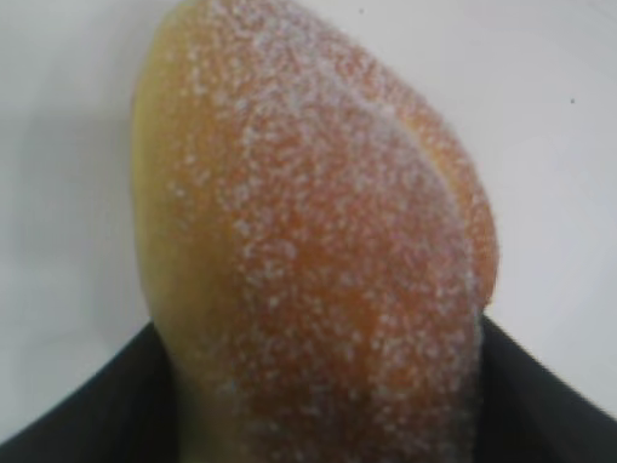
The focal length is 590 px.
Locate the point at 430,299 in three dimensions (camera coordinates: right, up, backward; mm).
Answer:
(18, -10, -86)

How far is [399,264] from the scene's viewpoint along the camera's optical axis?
8.4 centimetres

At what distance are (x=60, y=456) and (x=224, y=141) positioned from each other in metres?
0.046

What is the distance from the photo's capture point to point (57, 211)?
12.0 cm

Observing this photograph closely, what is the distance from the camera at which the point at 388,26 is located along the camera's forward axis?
0.447 ft

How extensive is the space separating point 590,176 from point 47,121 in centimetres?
14.4

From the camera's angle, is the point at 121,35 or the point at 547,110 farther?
the point at 547,110

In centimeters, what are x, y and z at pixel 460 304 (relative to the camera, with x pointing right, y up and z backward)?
(2.3, -1.1, -9.1)

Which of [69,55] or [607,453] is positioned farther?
[69,55]

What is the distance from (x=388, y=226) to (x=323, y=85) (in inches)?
1.03

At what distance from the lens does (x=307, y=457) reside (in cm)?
8.3

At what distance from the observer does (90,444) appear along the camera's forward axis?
0.076 meters

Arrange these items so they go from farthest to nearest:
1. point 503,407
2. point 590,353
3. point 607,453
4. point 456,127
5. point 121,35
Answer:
point 590,353 → point 456,127 → point 121,35 → point 503,407 → point 607,453

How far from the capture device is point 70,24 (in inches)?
4.40

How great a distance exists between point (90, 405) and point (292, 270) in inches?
1.35

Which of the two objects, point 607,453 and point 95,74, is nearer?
point 607,453

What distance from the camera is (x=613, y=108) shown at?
0.170m

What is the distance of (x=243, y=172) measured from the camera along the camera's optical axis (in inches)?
3.34

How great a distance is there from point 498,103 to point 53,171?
0.108 metres

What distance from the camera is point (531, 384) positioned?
90 mm

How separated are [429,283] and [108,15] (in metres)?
0.079

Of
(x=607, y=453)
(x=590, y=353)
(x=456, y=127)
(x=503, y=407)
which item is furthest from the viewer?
(x=590, y=353)

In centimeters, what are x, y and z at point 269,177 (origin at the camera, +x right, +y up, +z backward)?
(-0.6, 0.8, -8.4)
